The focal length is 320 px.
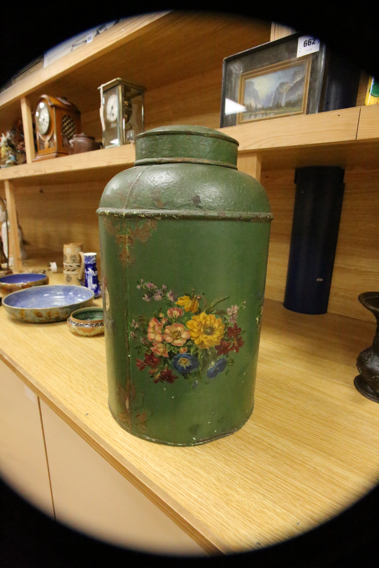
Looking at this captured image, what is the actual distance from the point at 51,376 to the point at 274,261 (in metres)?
0.86

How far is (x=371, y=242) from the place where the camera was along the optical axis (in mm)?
1002

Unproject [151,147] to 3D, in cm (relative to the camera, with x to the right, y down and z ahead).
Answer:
(-6, -21, 49)

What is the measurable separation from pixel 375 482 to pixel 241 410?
21 cm

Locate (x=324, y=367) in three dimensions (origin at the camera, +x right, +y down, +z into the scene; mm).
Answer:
(326, 201, 781)

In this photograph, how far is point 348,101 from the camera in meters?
0.68

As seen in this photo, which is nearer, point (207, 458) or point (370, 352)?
point (207, 458)

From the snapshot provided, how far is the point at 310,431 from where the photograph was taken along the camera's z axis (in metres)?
0.57

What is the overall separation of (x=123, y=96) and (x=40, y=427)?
103 cm

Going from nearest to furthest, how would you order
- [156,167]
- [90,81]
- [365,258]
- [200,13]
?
[156,167] < [200,13] < [365,258] < [90,81]

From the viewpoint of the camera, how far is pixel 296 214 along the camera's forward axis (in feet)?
3.54

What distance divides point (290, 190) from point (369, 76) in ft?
1.66

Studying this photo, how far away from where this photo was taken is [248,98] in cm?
73

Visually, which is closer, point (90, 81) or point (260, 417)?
point (260, 417)

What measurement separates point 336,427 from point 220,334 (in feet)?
0.97

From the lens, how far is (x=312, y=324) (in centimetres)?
104

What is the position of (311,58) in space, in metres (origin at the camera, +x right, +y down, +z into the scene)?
(0.24, -0.44, 0.63)

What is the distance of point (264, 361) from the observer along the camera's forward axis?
809 millimetres

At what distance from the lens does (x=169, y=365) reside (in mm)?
487

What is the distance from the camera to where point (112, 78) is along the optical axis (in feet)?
4.29

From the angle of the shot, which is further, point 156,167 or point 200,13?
point 200,13

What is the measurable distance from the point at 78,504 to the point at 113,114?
114cm

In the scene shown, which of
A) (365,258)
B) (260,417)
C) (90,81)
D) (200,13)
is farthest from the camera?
(90,81)
